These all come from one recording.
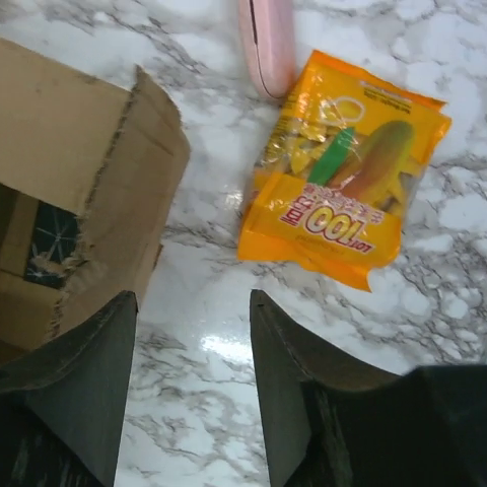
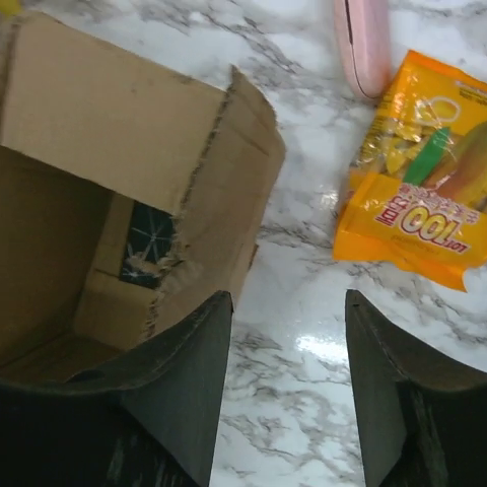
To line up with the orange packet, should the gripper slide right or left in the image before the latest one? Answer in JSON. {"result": "right"}
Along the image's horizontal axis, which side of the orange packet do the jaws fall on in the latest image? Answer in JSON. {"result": "left"}
